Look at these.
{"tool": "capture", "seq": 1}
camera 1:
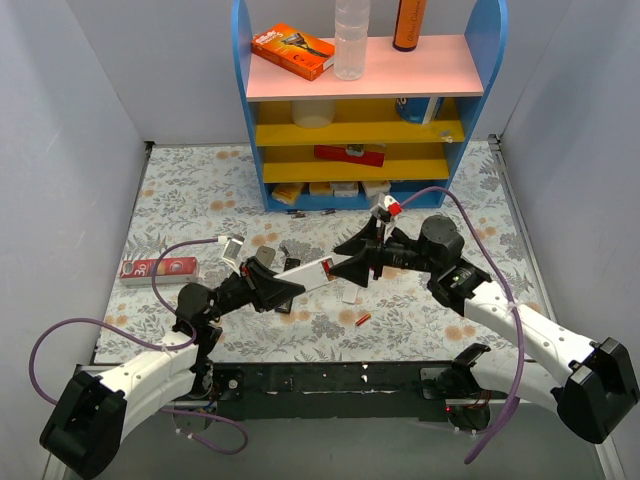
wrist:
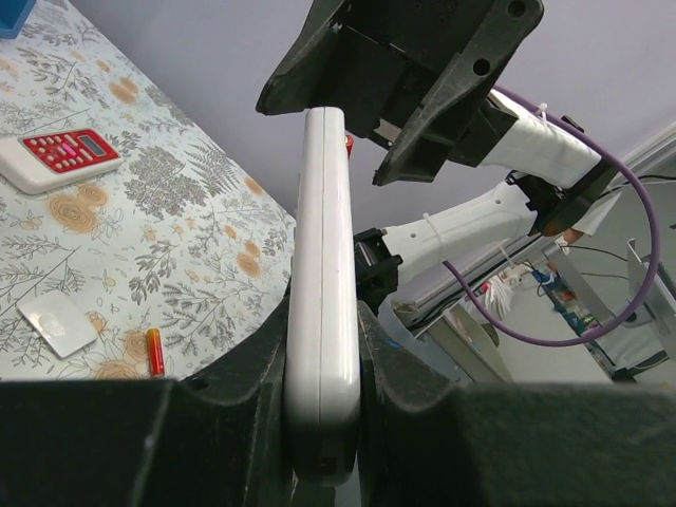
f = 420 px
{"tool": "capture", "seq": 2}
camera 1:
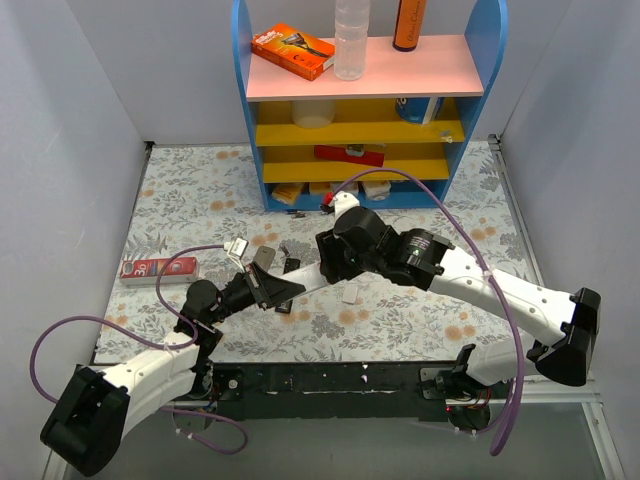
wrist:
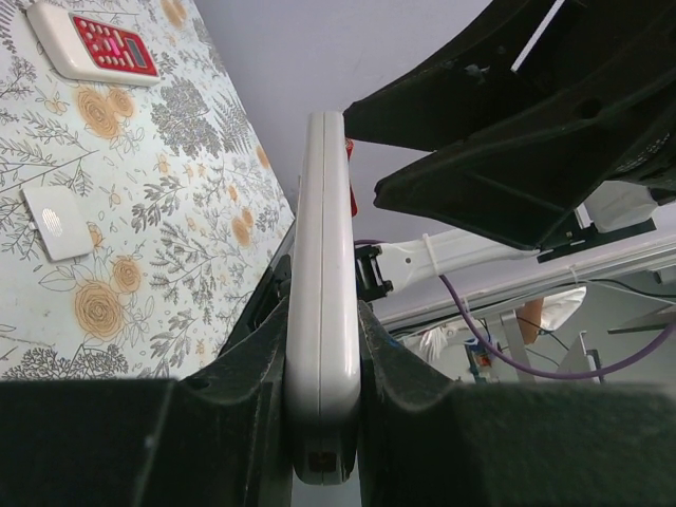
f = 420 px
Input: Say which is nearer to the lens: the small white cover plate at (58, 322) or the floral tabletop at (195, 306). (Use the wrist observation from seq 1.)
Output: the small white cover plate
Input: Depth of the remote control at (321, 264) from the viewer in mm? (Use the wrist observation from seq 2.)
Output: 106 mm
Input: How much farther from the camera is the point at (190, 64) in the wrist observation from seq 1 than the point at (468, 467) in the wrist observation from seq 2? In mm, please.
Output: 665 mm
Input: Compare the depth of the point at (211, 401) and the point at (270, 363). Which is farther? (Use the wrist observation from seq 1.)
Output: the point at (270, 363)
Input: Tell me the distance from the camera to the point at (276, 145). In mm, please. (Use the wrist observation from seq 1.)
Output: 754 mm
